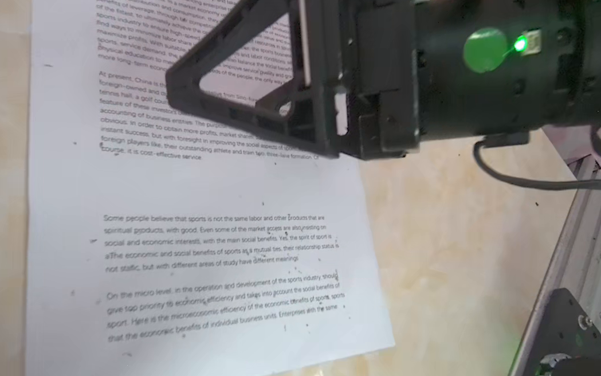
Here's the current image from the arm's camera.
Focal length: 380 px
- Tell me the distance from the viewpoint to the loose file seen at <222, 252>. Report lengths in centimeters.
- 22.4 centimeters
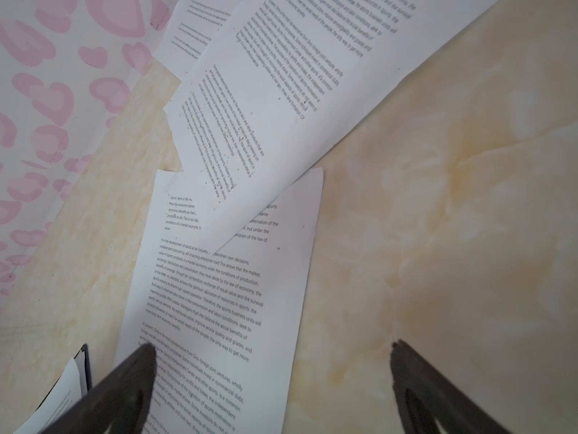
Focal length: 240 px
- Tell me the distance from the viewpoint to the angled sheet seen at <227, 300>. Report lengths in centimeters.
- 19.7 centimeters
